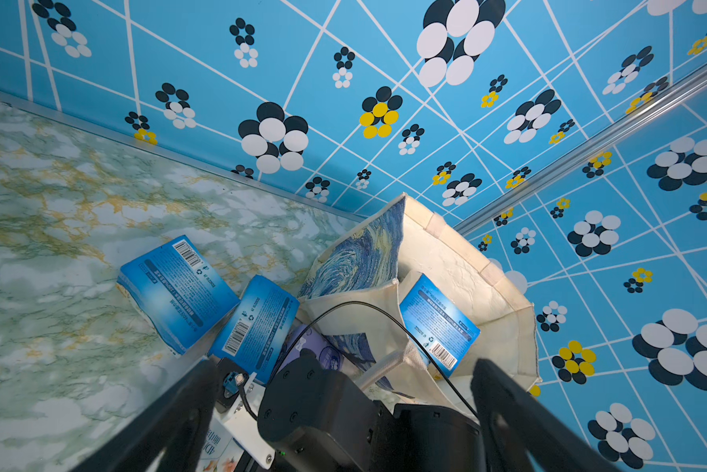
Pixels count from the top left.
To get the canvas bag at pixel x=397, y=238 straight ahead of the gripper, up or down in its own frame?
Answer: Down
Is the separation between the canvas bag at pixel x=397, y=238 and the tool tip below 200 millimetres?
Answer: No
